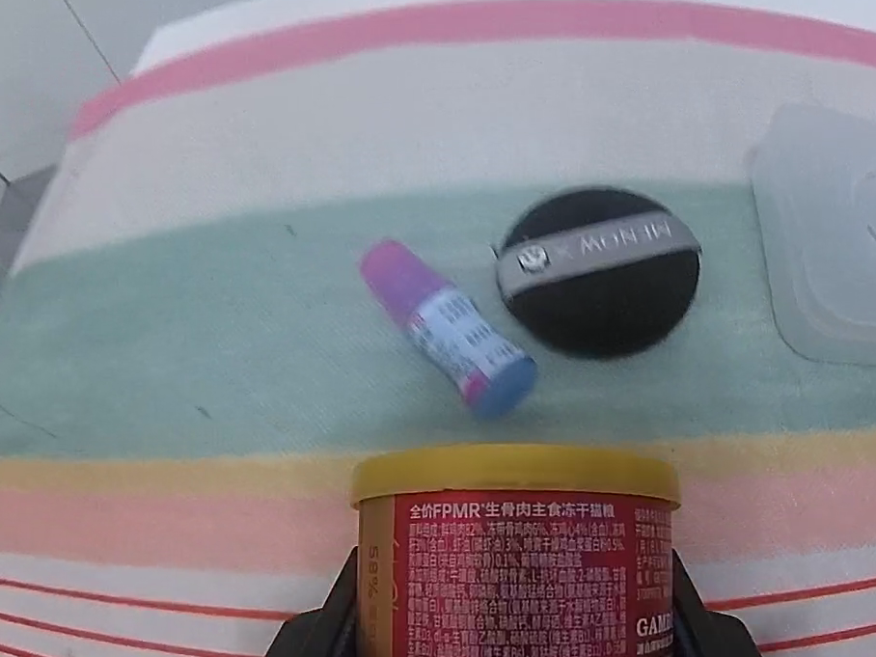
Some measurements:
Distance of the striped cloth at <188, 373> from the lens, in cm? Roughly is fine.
17 centimeters
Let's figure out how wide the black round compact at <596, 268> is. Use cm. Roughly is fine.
5 centimeters
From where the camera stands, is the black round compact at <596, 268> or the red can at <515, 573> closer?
the red can
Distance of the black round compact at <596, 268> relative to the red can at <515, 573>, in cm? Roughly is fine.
10 centimeters
